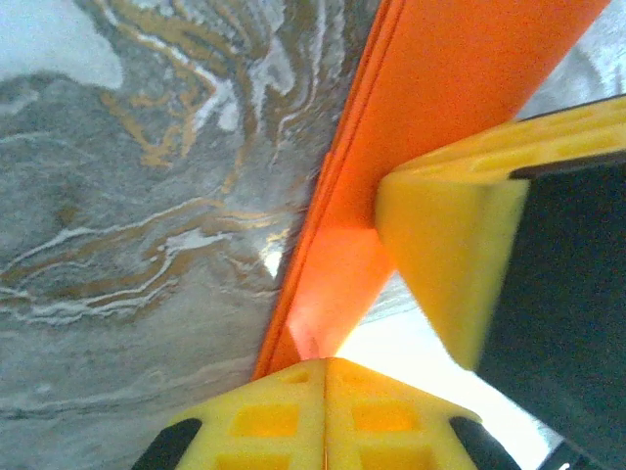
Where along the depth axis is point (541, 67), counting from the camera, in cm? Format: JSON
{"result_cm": 11.3}
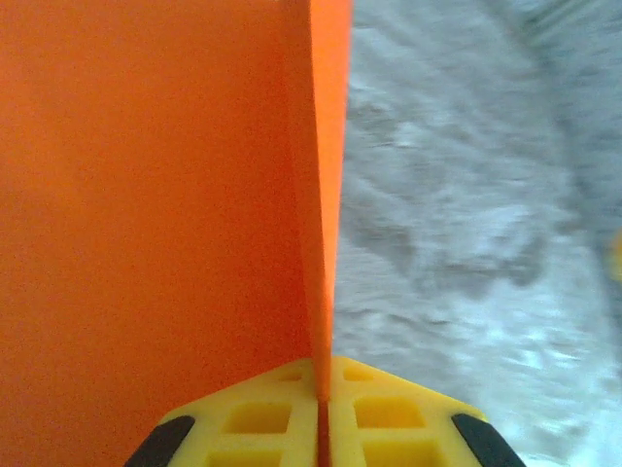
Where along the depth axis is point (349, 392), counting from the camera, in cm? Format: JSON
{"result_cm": 7.1}
